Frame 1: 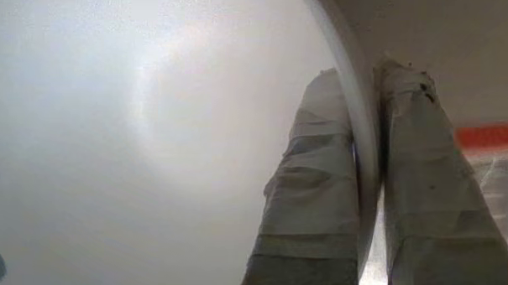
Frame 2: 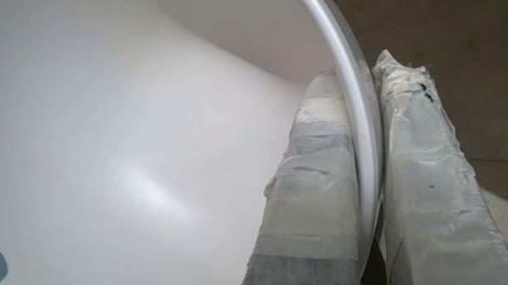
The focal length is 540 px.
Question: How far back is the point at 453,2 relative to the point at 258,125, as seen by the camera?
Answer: Roughly 26.0 inches

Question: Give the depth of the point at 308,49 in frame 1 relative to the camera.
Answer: Roughly 5.7 inches

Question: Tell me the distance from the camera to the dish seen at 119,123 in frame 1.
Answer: Roughly 6.8 inches

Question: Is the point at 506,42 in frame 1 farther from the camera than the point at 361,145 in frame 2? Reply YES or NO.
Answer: YES

